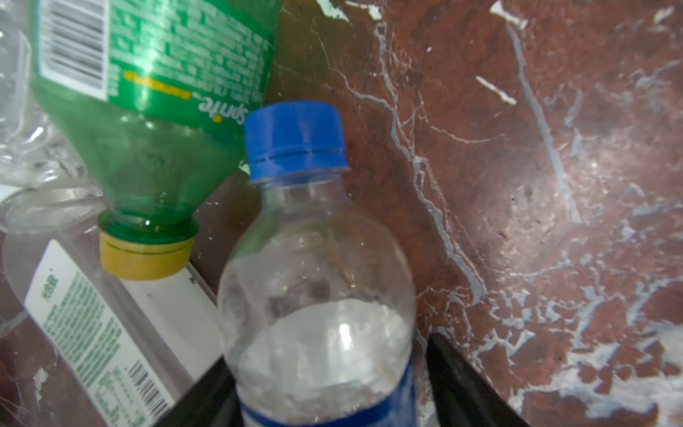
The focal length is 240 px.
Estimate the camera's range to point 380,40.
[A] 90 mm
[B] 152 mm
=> A
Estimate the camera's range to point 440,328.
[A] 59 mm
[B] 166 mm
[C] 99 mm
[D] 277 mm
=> C
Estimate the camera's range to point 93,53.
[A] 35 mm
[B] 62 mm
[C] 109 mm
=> B
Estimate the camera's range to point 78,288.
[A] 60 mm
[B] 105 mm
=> B
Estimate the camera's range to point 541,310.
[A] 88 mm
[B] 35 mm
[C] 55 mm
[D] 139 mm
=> A
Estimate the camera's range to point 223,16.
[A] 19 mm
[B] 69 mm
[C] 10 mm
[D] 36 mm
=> B
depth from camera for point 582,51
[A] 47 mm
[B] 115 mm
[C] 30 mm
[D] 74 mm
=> D
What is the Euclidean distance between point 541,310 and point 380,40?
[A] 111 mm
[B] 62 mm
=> A
